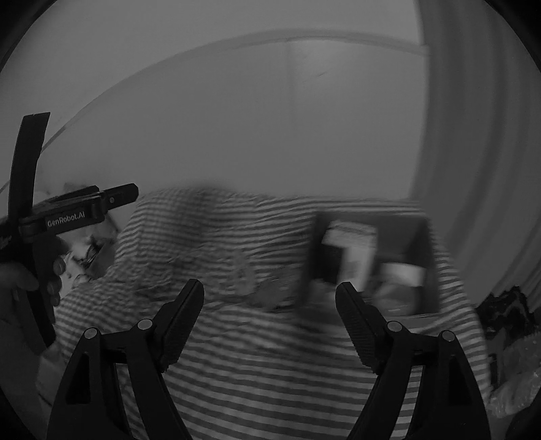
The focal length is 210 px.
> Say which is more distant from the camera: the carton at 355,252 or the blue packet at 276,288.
the blue packet
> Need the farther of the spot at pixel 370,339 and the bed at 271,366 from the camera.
the bed at 271,366
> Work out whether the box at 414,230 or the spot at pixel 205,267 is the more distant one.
the spot at pixel 205,267
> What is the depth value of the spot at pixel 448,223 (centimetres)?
47.6 centimeters
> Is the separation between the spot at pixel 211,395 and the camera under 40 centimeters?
yes
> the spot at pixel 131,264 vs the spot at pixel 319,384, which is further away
the spot at pixel 131,264
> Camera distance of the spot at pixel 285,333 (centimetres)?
29.0 centimeters
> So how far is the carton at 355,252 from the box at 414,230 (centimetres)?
14.2 centimeters
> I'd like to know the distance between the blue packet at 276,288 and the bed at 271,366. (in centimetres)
14.1 centimeters
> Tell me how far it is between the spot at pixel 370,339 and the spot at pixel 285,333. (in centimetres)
24.9 centimeters
